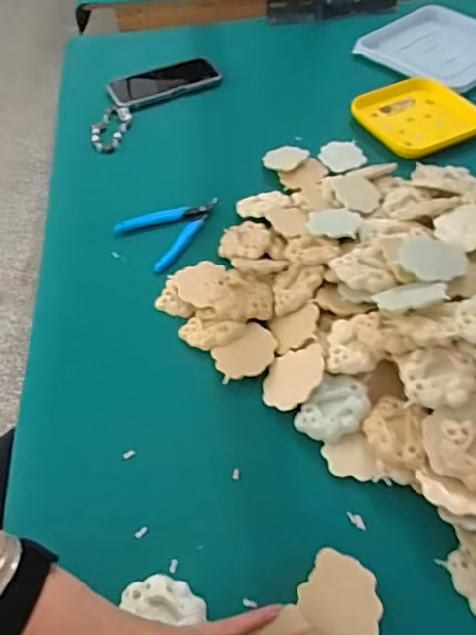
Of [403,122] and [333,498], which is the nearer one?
[333,498]

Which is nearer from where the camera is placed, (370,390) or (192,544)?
(192,544)

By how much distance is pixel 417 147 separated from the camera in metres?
0.735

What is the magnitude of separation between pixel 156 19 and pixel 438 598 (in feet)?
3.682

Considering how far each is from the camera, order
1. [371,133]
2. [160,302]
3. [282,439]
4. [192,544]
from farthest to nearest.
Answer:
[371,133]
[160,302]
[282,439]
[192,544]

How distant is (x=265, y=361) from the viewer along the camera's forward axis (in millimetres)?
536

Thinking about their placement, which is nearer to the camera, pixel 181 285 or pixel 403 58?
pixel 181 285

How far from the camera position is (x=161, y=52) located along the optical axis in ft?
2.973

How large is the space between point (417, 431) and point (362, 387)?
0.191 ft

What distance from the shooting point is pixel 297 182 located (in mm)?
704

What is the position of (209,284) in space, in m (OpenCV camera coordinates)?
(-0.029, -0.034, 0.588)

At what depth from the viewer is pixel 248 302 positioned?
0.568 meters

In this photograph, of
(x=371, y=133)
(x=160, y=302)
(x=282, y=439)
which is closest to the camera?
(x=282, y=439)

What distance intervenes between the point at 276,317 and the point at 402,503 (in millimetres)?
206

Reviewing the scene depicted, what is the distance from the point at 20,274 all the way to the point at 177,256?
45.72 inches

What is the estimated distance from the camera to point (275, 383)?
1.710 ft

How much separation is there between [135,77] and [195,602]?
0.763 meters

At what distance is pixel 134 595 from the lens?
1.369 ft

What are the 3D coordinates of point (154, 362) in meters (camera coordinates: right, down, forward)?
(-0.081, 0.043, 0.561)

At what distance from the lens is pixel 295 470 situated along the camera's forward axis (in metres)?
0.481

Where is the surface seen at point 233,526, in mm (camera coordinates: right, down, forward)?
(-3, 165, 456)

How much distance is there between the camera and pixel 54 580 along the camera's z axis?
34.8cm

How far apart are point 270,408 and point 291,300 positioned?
0.361ft
